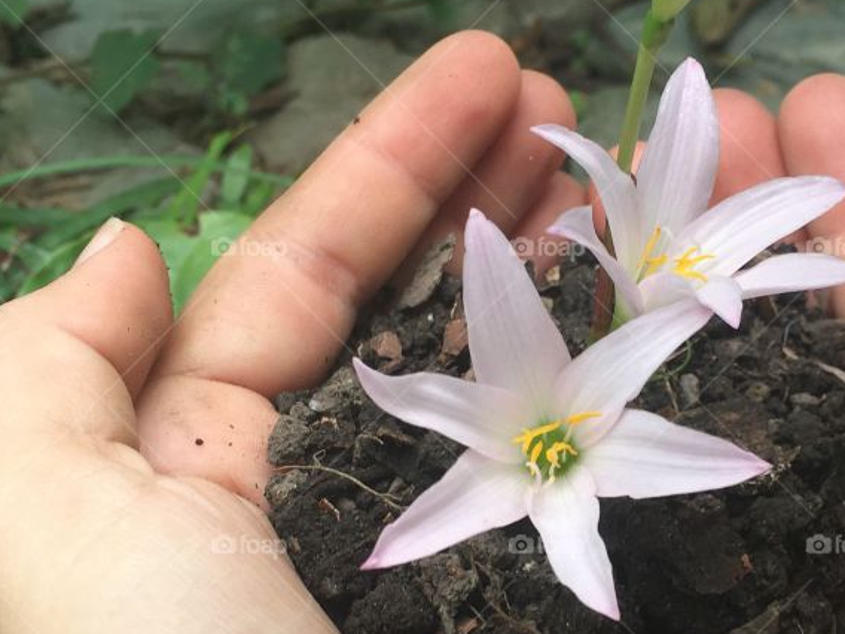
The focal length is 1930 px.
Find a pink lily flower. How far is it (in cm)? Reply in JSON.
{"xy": [545, 426], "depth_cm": 29.5}
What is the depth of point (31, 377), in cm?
31.4
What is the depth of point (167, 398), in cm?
34.2
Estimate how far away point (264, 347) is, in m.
0.354
